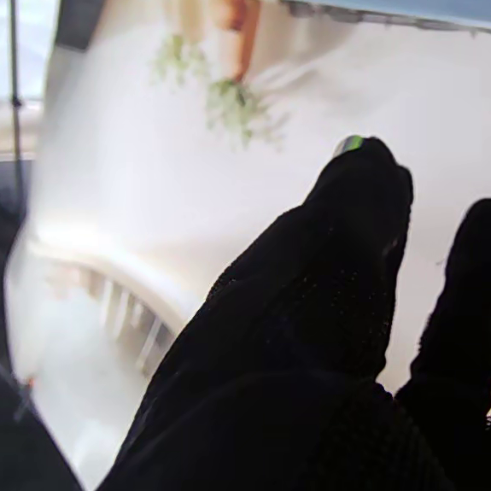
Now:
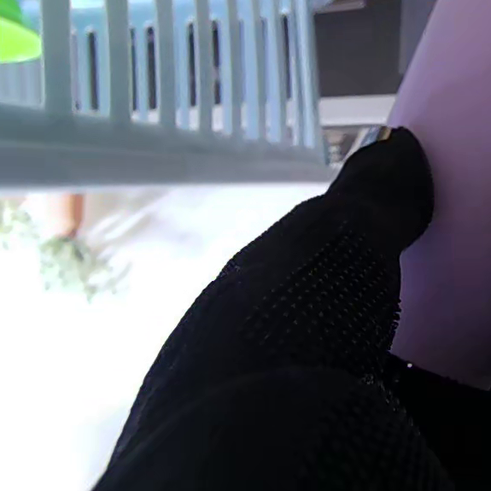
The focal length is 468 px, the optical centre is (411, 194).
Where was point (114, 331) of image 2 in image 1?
[264, 176]
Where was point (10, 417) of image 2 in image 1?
[168, 232]
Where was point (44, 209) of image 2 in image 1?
[217, 51]
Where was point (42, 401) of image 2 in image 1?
[195, 224]
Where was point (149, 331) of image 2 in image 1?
[295, 182]
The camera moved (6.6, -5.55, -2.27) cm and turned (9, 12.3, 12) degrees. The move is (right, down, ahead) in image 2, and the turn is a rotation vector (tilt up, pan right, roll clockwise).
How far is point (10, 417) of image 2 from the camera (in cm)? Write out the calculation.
In image 1: (168, 232)
Lens distortion: too large to triangulate
Depth by eye ≈ 74.0 cm
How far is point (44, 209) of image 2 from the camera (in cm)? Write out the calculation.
In image 1: (217, 51)
Lens distortion: small
Corrected for the turn = (217, 51) rotated by (-9, -12.3, -12) degrees = (73, 173)
Disparity in y = 173 − 209 = -36 px
Pixels from centre = 173 − 194 = -21 px
Depth = (focal length × move down − pixels from centre × move ahead) / disparity = (468 × (-5.55) − (-21) × (-2.27)) / (-36) = (-2597.4 − 47.67) / (-36) = -2645.07 / (-36) = 73.5 cm
